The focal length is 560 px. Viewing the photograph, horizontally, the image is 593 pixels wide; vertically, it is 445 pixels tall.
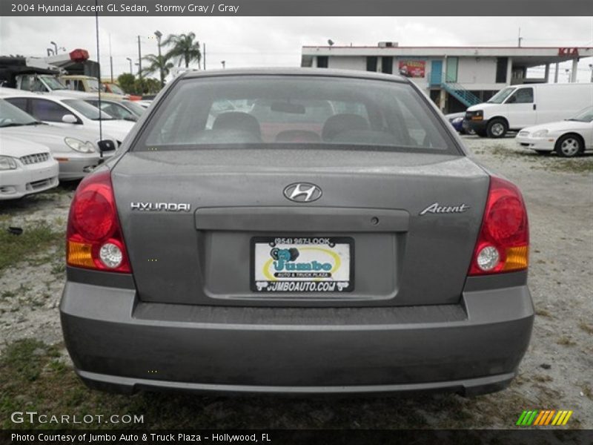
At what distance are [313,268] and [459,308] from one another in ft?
1.82

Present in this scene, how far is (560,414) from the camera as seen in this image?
8.61 feet

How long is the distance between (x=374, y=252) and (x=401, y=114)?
1096mm

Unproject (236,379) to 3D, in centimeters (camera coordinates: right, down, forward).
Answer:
(-21, 54, 195)

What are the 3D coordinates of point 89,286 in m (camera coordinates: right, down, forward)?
(-0.76, 0.23, 2.06)

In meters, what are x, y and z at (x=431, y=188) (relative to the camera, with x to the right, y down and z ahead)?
(0.48, -0.12, 2.00)

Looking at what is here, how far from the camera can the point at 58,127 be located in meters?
8.96

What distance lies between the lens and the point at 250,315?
1.97 metres

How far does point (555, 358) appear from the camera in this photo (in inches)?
125

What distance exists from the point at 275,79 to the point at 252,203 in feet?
3.92

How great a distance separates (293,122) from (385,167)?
0.82 meters

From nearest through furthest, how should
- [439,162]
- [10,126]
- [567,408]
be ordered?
[439,162]
[567,408]
[10,126]

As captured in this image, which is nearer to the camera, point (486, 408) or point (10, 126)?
point (486, 408)

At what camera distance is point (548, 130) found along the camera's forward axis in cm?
1473

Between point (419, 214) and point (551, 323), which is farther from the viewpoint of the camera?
point (551, 323)

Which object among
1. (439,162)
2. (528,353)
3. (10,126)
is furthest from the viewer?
(10,126)

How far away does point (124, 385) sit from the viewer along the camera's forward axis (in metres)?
2.01

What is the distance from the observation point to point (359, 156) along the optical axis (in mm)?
2275

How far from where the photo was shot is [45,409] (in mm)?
2576

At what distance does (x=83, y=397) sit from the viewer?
2.68m

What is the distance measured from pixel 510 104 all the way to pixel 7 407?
2131cm

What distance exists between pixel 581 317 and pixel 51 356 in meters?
3.36

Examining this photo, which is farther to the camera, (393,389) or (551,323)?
(551,323)
